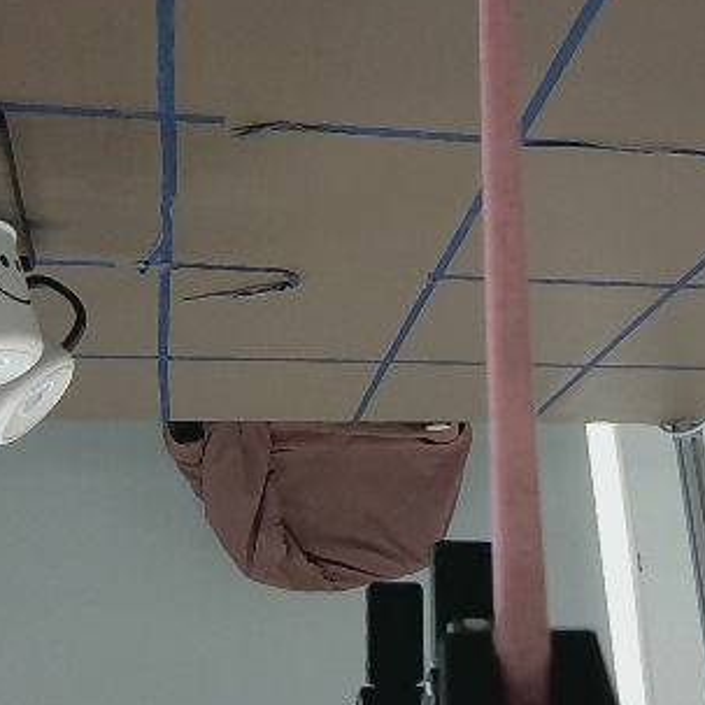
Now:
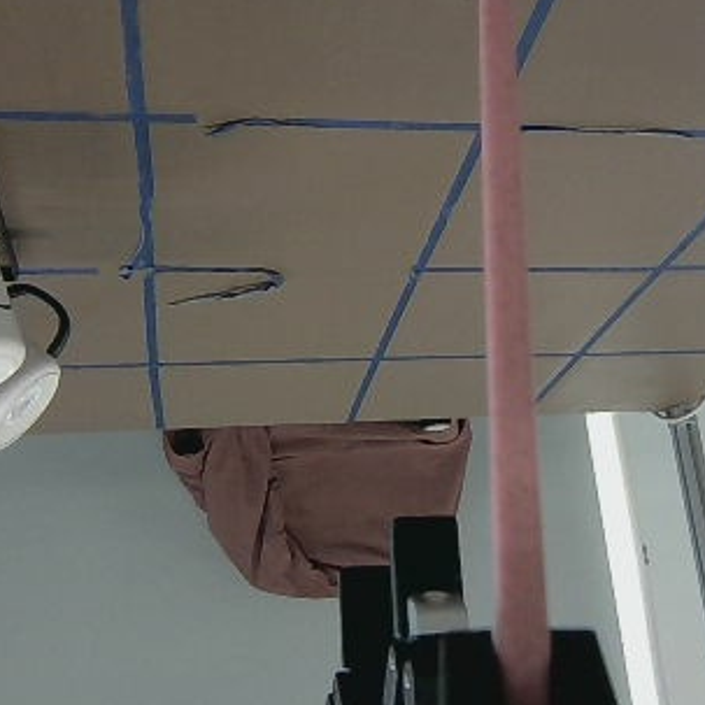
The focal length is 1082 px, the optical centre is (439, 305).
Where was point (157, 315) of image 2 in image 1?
[170, 310]
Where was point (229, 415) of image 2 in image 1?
[235, 411]
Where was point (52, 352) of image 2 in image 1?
[67, 346]
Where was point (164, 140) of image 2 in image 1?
[190, 140]
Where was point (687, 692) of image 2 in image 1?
[676, 702]
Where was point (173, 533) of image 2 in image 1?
[170, 520]
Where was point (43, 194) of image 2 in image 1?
[65, 187]
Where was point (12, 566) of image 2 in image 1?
[8, 546]
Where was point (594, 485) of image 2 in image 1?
[592, 490]
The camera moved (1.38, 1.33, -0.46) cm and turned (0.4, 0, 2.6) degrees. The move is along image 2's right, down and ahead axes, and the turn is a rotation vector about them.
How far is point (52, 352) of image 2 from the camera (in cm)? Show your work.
In image 1: (67, 346)
Lens distortion: small
With the camera's turn undone = (67, 346) rotated by (-0.4, 0, -2.6) degrees = (69, 370)
Disparity in y = 370 - 352 = 18 px
Pixels from centre = 370 - 305 = 65 px
Depth = (focal length * move down - pixels from centre * move ahead) / disparity = (1082 * 1.33 - 65 * (-0.46)) / 18 = (1439.06 - (-29.9)) / 18 = 1468.96 / 18 = 81.6 cm
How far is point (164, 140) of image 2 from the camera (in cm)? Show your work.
In image 1: (190, 140)
Lens distortion: small
With the camera's turn undone = (190, 140) rotated by (-0.4, 0, -2.6) degrees = (183, 159)
Disparity in x = 183 - 164 = 19 px
Pixels from centre = 183 - 439 = -256 px
Depth = (focal length * move right - pixels from centre * move ahead) / disparity = (1082 * 1.38 - (-256) * (-0.46)) / 19 = (1493.16 - 117.76) / 19 = 1375.4 / 19 = 72.4 cm
